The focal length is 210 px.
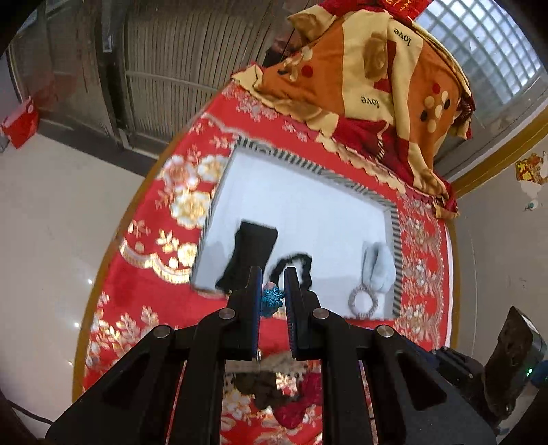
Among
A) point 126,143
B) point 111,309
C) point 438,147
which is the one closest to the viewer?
point 111,309

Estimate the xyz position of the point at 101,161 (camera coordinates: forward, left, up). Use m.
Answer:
(0.994, 1.095, 0.402)

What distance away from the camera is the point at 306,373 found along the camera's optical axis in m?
0.229

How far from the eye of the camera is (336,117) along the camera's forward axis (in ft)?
1.374

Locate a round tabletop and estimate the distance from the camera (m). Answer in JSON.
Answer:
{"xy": [103, 274], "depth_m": 0.197}

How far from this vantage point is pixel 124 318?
0.637ft

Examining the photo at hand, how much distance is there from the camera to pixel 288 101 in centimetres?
41.6

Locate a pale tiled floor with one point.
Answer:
[41,223]

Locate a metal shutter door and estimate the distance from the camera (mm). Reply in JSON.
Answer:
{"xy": [178, 68], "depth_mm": 611}

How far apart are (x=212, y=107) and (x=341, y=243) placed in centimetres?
33.7

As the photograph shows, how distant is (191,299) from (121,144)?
1.332m

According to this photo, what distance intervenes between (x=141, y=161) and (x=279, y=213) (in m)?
1.186

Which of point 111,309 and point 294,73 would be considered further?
point 294,73

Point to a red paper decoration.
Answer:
(406, 7)

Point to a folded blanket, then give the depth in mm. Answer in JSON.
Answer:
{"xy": [377, 86], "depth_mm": 400}

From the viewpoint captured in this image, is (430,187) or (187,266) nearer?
(187,266)

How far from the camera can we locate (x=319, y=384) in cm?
22.1

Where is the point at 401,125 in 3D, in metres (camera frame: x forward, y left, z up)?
(0.426, -0.336, 0.253)

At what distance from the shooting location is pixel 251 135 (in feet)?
1.193

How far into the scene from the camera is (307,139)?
40.7 cm

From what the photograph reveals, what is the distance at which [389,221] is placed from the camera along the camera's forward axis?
1.236 feet

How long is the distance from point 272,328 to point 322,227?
173mm
